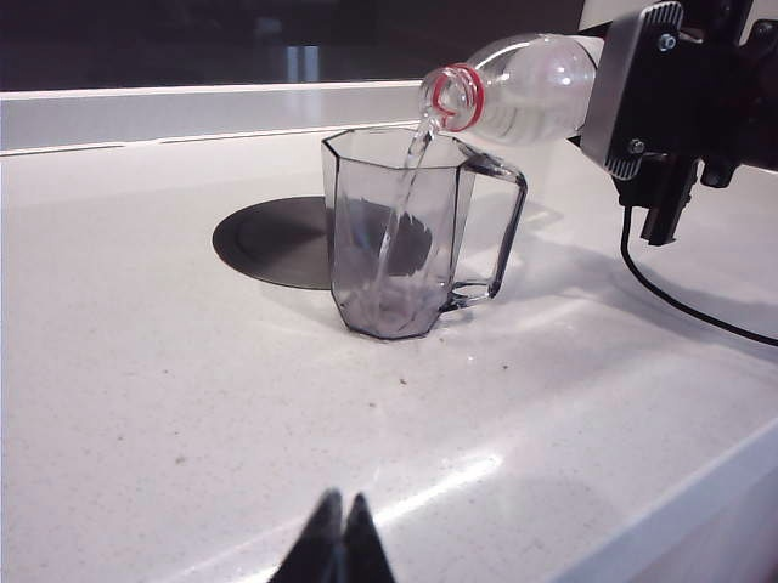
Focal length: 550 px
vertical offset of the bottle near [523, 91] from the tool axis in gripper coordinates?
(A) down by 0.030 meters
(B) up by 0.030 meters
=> (B)
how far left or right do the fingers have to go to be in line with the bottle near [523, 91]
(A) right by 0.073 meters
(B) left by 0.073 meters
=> (A)
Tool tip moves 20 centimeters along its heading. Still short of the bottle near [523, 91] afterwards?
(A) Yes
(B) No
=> (A)
